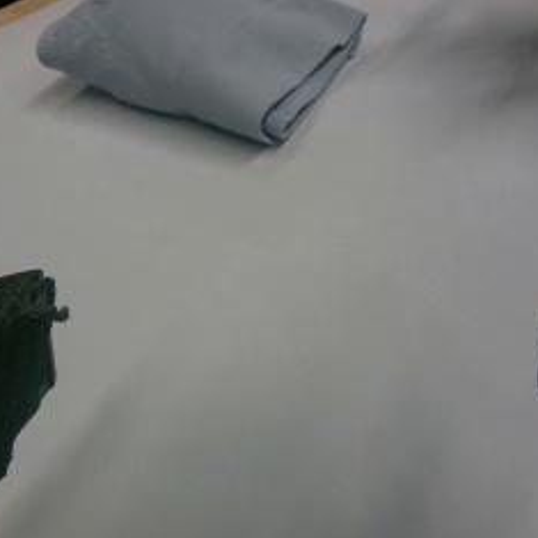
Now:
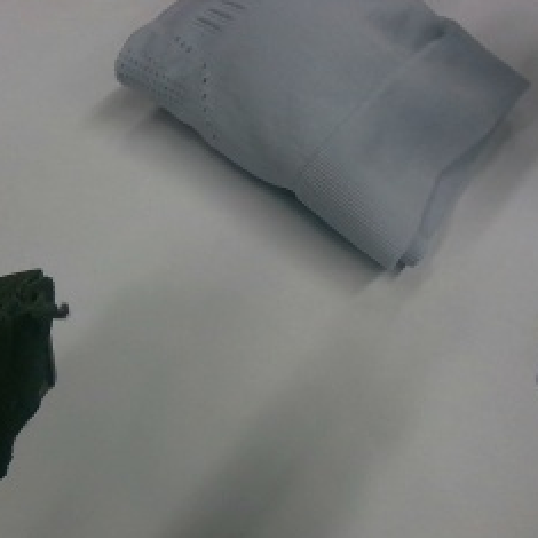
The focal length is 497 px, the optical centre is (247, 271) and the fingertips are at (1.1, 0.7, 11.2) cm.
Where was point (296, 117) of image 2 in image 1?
[168, 42]
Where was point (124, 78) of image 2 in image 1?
[44, 59]
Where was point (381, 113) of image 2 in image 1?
[238, 34]
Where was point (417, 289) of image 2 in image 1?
[292, 158]
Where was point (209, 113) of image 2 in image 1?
[107, 63]
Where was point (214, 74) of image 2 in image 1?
[106, 33]
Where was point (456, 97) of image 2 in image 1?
[303, 24]
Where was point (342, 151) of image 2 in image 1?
[207, 58]
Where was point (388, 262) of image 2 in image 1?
[258, 132]
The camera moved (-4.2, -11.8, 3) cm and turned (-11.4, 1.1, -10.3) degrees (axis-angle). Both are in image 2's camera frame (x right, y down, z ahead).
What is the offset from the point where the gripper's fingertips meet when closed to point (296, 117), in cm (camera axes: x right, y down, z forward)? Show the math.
Same point in image 1: (168, 42)
Lens distortion: small
Without the rotation = (168, 42) rotated by (11.4, -1.1, 10.3) degrees = (205, -106)
Parallax in y = -106 - 117 = -223 px
Pixels from centre = -106 - 271 = -377 px
Depth = (focal length · move down - pixels from centre · move ahead) / parallax = (497 · (-11.8) - (-377) · 3) / (-223) = (-5864.6 - (-1131)) / (-223) = -4733.6 / (-223) = 21.2 cm
Right of the camera = (x - centre x) · depth / focal length = (296 - 247) · 21.2 / 497 = 2.1 cm
Down from the camera = (y - centre y) · depth / focal length = (117 - 271) · 21.2 / 497 = -6.6 cm
From the fingertips = (right, down, depth) - fingertips = (2.1, -6.6, 21.2) - (1.1, 0.7, 11.2) = (1.0, -7.3, 10.0) cm
Is that point where the fingertips would close? no
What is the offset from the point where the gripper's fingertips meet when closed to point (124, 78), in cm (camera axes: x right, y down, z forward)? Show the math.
Same point in image 1: (44, 59)
Lens distortion: small
Without the rotation = (44, 59) rotated by (11.4, -1.1, 10.3) degrees = (63, -113)
Parallax in y = -113 - 78 = -191 px
Pixels from centre = -113 - 271 = -384 px
Depth = (focal length · move down - pixels from centre · move ahead) / parallax = (497 · (-11.8) - (-384) · 3) / (-191) = (-5864.6 - (-1152)) / (-191) = -4712.6 / (-191) = 24.7 cm
Right of the camera = (x - centre x) · depth / focal length = (124 - 247) · 24.7 / 497 = -6.1 cm
Down from the camera = (y - centre y) · depth / focal length = (78 - 271) · 24.7 / 497 = -9.6 cm
From the fingertips = (right, down, depth) - fingertips = (-6.1, -9.6, 24.7) - (1.1, 0.7, 11.2) = (-7.2, -10.3, 13.5) cm
Is that point where the fingertips would close? no
